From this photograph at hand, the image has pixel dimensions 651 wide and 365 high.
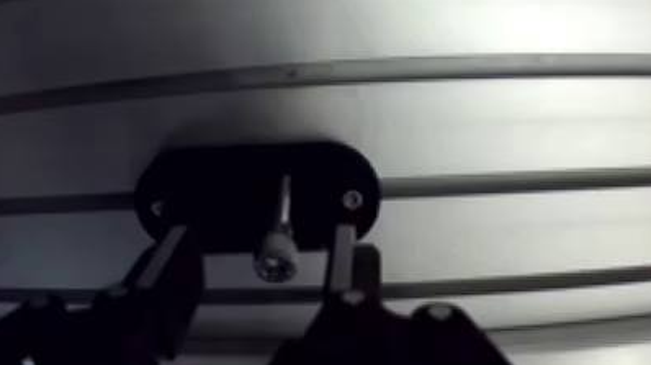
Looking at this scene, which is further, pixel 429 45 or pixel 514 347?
pixel 514 347

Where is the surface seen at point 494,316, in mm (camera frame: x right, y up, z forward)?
(78, -63, 280)

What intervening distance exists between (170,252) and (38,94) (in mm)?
148

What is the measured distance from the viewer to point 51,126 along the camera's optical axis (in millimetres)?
262

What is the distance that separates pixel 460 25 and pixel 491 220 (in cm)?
8.4

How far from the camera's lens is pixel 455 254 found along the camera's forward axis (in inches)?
10.59

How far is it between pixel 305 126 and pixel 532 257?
11.5 centimetres

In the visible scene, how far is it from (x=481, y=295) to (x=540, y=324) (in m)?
0.034

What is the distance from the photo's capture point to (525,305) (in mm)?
277

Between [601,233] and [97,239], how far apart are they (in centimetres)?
23.1

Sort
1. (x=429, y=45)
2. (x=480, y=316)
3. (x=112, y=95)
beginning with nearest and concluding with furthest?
1. (x=429, y=45)
2. (x=112, y=95)
3. (x=480, y=316)

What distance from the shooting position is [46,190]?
273 mm

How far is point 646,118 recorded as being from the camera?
240mm

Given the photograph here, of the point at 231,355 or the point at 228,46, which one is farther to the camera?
the point at 231,355

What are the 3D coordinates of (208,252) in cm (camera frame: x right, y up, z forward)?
(-4.9, -2.9, 26.1)

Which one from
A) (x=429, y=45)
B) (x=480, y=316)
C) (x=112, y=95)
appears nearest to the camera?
(x=429, y=45)

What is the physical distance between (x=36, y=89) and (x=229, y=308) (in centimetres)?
13.4

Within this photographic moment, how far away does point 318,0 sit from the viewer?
0.769 feet

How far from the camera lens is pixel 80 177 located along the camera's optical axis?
269 mm

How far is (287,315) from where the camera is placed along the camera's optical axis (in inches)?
11.35

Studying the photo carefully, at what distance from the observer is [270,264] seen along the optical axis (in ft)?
0.701

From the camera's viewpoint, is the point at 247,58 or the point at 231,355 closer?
the point at 247,58

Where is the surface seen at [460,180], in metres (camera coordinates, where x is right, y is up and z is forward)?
(0.057, 0.001, 0.263)
